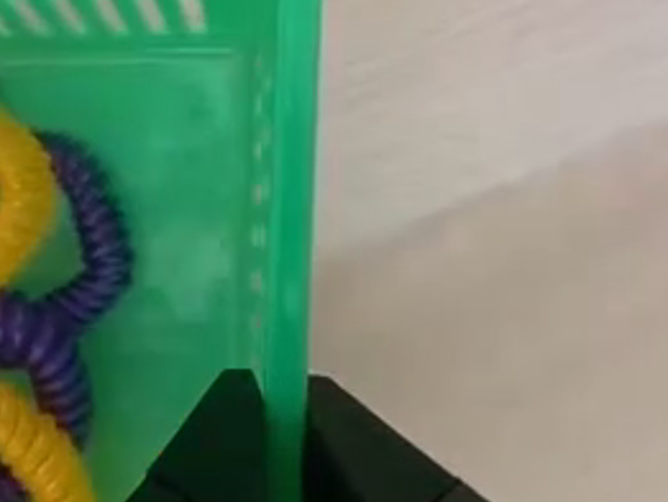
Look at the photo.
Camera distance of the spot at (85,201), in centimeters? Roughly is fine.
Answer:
15 centimeters
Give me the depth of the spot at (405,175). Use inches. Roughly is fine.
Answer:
7 inches
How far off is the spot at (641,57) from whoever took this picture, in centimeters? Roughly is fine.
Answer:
20 centimeters
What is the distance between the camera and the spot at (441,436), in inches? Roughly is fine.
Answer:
7 inches
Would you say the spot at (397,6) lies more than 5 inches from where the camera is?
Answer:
Yes
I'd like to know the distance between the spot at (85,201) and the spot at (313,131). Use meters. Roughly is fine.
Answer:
0.07 meters
